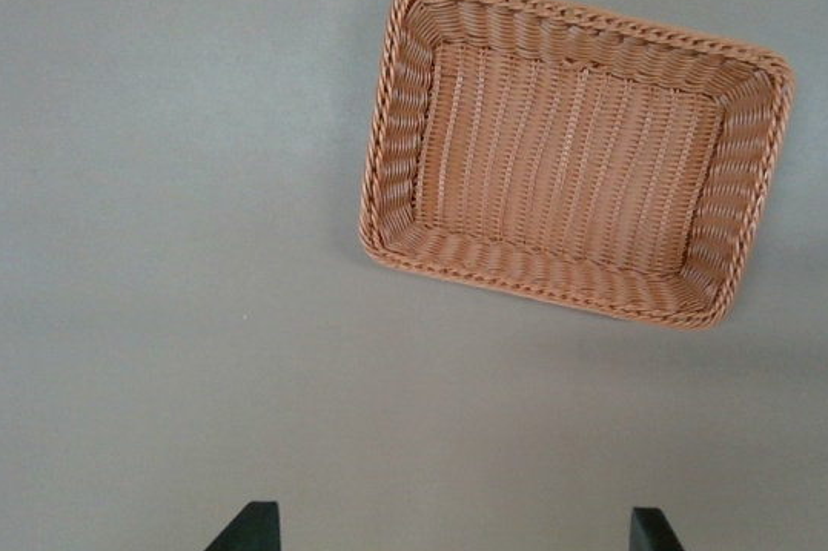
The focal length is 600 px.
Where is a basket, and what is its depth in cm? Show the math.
Pixel: (572, 155)
Edge pixels: (375, 111), (763, 197)
Size in pixels = sqrt((763 - 375)**2 + (197 - 111)**2) = 397 px
True size ~ 34.1 cm
Depth = focal length * true size / size in pixels = 600 * 34.1 / 397 = 51.5 cm
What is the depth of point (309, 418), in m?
0.644
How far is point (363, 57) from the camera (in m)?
0.553
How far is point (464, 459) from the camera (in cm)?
65.1
